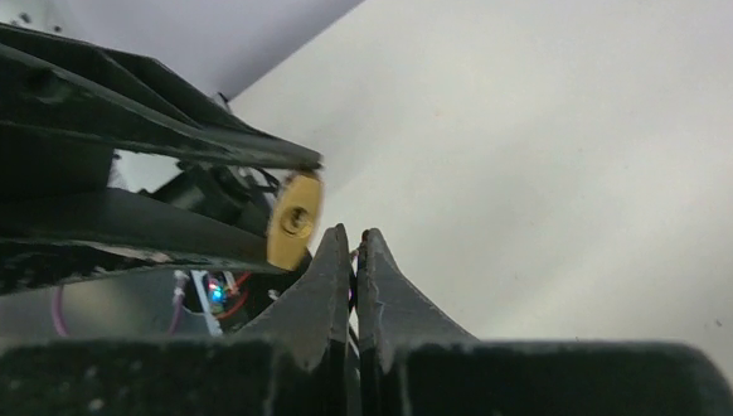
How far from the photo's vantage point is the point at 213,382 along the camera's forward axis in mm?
33

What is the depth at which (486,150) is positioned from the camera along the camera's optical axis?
0.551 m

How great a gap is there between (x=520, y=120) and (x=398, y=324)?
505 millimetres

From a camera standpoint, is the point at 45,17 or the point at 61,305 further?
the point at 61,305

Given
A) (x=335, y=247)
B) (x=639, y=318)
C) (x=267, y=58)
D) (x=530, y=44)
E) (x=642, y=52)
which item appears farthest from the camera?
(x=267, y=58)

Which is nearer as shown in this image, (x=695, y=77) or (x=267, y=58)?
(x=695, y=77)

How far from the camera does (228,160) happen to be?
0.519 feet

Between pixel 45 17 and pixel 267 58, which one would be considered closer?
pixel 45 17

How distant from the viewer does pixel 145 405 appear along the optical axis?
0.033 meters

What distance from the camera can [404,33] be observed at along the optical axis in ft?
2.328

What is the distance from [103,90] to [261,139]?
0.165ft

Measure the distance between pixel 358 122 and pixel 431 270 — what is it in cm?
23.1

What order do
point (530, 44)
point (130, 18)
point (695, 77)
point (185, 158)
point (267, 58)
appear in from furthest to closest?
point (267, 58)
point (130, 18)
point (530, 44)
point (695, 77)
point (185, 158)

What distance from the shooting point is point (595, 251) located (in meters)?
0.450

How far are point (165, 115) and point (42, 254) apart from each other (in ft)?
0.173

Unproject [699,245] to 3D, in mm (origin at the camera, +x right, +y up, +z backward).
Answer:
(255, -28, -418)

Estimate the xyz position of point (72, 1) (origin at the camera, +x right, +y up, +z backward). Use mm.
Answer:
(-368, 257, -659)

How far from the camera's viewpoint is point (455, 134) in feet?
1.908

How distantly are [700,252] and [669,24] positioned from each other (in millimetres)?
255

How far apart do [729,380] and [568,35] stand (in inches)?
14.72

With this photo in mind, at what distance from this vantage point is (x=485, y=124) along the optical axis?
570 millimetres

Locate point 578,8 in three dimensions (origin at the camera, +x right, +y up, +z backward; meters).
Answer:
(0.239, 0.225, -0.600)

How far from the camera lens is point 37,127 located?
0.435 feet
